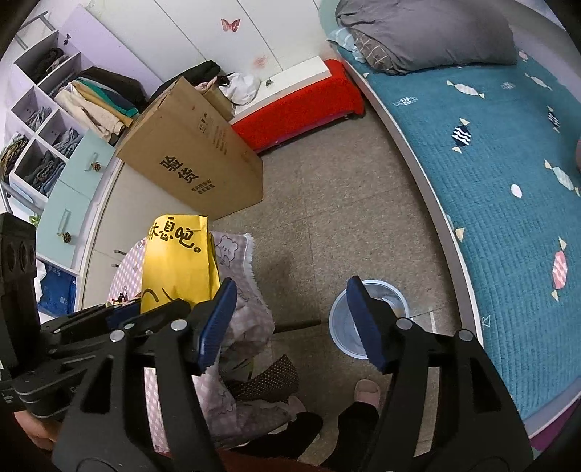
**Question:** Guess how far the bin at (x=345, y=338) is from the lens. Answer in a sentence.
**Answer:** Seen from the camera, the bin at (x=345, y=338) lies at a depth of 0.659 m.

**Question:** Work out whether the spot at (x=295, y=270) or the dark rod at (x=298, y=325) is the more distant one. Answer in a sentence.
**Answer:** Comparing the spot at (x=295, y=270) with the dark rod at (x=298, y=325), the object at greater depth is the spot at (x=295, y=270).

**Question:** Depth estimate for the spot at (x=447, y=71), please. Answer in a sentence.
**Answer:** Seen from the camera, the spot at (x=447, y=71) lies at a depth of 0.627 m.

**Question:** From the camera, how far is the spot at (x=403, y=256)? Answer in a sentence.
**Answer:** In camera coordinates, the spot at (x=403, y=256) has a depth of 0.866 m.

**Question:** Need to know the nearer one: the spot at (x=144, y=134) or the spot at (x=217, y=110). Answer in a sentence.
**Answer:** Checking the spot at (x=144, y=134) against the spot at (x=217, y=110), the one with less depth is the spot at (x=144, y=134).

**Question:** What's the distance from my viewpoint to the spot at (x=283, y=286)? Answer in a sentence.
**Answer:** Looking through the camera, the spot at (x=283, y=286) is about 1.066 m away.

